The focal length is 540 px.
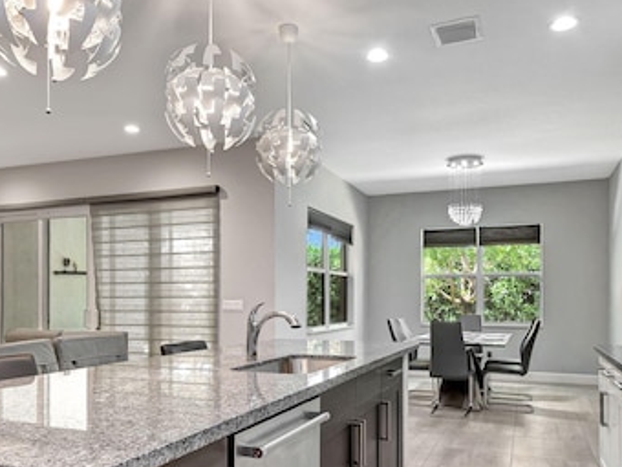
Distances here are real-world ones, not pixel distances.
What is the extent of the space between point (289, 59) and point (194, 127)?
1252mm

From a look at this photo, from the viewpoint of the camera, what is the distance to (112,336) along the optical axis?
15.0ft

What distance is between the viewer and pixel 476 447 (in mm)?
4076

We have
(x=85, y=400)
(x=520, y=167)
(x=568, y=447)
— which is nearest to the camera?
(x=85, y=400)

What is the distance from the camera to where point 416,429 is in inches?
184

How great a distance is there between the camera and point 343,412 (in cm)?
210

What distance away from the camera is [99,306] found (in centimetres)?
601

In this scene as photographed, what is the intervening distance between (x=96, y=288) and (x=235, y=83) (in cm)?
434

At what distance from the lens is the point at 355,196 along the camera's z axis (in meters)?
7.81

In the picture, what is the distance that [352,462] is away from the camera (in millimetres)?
2180

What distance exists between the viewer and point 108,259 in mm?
6046

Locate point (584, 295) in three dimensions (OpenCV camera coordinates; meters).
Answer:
(3.73, 0.86, 7.13)

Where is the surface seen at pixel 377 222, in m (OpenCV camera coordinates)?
(1.05, -0.14, 8.37)

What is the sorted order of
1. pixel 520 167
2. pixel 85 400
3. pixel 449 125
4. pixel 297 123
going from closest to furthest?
pixel 85 400
pixel 297 123
pixel 449 125
pixel 520 167

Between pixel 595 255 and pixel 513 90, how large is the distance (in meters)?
4.05

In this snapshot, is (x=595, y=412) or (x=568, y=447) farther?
(x=595, y=412)

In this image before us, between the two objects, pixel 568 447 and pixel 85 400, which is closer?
pixel 85 400

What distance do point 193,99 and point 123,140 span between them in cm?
339

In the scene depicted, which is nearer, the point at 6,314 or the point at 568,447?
the point at 568,447

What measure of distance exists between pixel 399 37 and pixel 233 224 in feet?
9.09

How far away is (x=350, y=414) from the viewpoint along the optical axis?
219 cm

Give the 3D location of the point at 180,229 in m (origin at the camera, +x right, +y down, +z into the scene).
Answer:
(-1.38, -0.01, 5.76)

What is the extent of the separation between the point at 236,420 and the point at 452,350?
14.4ft
